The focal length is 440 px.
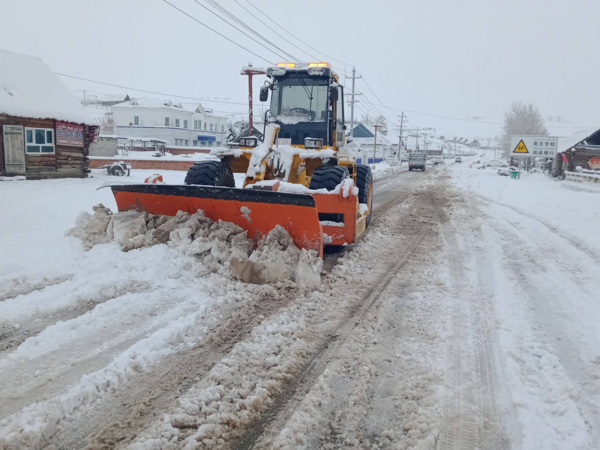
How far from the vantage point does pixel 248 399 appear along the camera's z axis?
300 centimetres

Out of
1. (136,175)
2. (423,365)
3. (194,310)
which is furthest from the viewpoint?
(136,175)

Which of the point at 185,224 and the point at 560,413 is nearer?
the point at 560,413

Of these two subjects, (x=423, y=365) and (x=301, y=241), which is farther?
(x=301, y=241)

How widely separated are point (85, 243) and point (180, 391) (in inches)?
165

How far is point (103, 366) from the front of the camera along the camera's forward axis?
11.0 feet

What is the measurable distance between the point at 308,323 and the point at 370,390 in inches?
46.8

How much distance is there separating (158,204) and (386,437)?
497 cm

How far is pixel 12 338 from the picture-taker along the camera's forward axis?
148 inches

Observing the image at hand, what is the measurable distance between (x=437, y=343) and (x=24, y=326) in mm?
3868

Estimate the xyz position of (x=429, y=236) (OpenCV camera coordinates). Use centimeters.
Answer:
(268, 24, 928)

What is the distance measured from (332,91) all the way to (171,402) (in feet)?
19.9

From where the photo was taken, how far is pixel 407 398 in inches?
126

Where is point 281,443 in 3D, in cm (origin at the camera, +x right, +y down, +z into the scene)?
(-12, 130, 261)

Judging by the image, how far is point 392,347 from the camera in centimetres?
398

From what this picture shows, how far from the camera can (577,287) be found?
236 inches

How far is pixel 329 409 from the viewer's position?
3036 mm

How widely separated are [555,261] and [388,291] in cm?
361

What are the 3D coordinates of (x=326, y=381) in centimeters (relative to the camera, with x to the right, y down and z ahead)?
(20, 118, 333)

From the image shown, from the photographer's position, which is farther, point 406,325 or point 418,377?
point 406,325

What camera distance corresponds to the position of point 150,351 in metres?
3.59

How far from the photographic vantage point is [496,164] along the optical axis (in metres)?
52.3

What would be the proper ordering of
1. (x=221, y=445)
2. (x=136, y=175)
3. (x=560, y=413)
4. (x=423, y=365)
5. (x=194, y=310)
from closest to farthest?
(x=221, y=445)
(x=560, y=413)
(x=423, y=365)
(x=194, y=310)
(x=136, y=175)
